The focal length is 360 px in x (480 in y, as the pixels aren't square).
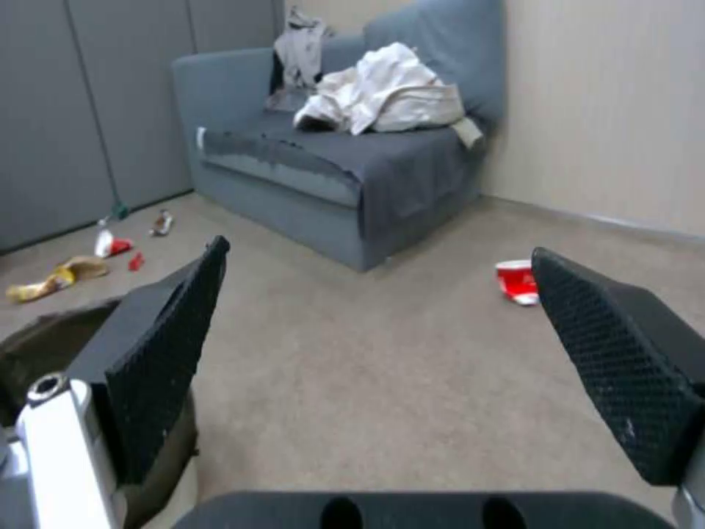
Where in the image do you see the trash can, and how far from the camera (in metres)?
(43, 346), 0.540 metres

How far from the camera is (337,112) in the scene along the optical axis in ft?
4.34

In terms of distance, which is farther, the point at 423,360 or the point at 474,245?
the point at 474,245

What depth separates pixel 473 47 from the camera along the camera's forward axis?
133.3 cm

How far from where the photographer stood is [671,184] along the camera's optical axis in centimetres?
115.1

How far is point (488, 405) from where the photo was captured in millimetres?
685

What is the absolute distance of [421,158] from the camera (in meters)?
1.17

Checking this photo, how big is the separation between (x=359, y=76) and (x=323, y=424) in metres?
1.00

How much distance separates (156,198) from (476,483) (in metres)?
1.94

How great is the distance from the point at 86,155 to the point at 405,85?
152.7 centimetres

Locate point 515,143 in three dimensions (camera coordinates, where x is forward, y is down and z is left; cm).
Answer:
(144.9, -36.8, -64.5)

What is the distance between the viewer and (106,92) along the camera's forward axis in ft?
5.54

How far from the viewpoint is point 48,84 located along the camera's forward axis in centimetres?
154.8

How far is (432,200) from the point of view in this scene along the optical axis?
1241mm

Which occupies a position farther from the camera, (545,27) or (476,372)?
(545,27)

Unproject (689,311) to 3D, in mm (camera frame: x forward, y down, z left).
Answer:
(850, 82, -790)

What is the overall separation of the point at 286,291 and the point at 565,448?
0.79m

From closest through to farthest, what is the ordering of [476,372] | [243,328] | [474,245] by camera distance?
[476,372] → [243,328] → [474,245]
